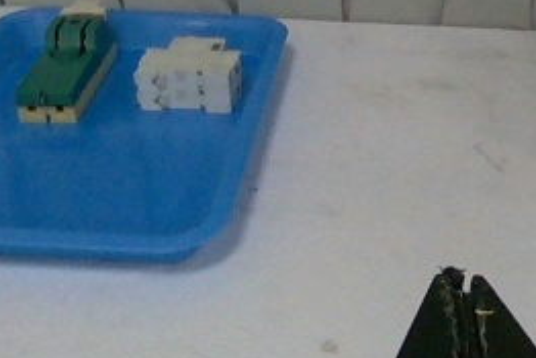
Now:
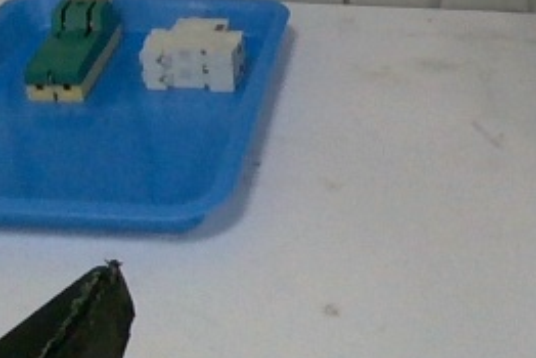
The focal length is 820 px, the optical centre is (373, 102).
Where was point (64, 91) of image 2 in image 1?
[57, 112]
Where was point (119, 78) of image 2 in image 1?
[114, 99]
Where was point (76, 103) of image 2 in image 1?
[69, 125]
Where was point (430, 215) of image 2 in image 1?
[432, 245]
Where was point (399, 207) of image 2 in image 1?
[400, 236]
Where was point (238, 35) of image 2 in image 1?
[235, 55]
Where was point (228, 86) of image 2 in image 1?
[224, 108]
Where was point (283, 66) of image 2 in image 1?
[281, 86]
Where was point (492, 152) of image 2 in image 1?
[494, 177]
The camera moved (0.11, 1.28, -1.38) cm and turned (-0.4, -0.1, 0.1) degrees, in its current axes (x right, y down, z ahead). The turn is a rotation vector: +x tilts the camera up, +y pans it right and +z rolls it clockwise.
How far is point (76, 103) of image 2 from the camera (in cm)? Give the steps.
Match in image 1: (69, 125)
Lens distortion: small
With the camera's turn undone = (69, 125) rotated by (0.4, 0.1, -0.1) degrees = (71, 120)
Disparity in y = 120 − 103 = 17 px
Pixels from centre = 120 − 102 = 18 px
Depth = (focal length × move down − pixels from centre × move ahead) ÷ disparity = (820 × 1.28 − 18 × (-1.38)) ÷ 17 = (1049.6 − (-24.84)) ÷ 17 = 1074.44 ÷ 17 = 63.2 cm
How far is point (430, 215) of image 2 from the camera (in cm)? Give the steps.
Match in image 1: (432, 245)
Lens distortion: small
With the camera's turn undone = (432, 245) rotated by (0.4, 0.1, -0.1) degrees = (434, 239)
Disparity in y = 239 − 215 = 24 px
Pixels from centre = 239 − 102 = 137 px
Depth = (focal length × move down − pixels from centre × move ahead) ÷ disparity = (820 × 1.28 − 137 × (-1.38)) ÷ 24 = (1049.6 − (-189.06)) ÷ 24 = 1238.66 ÷ 24 = 51.6 cm
